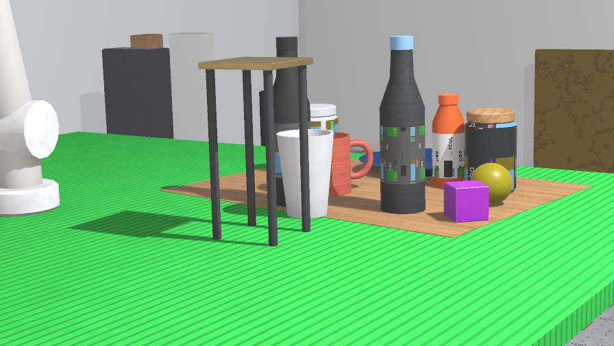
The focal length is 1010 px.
From the viewpoint of this photo, the bottle at (447, 142) is 1.5 metres away.
The estimated depth of the point at (88, 134) from the camera is 2.2 metres.
The camera sees the cup at (316, 170) at a depth of 1.3 metres.
The z-distance from the camera to the ball at (494, 180) is 1.3 metres.
The z-distance from the camera to the jar at (490, 140) is 1.4 metres.
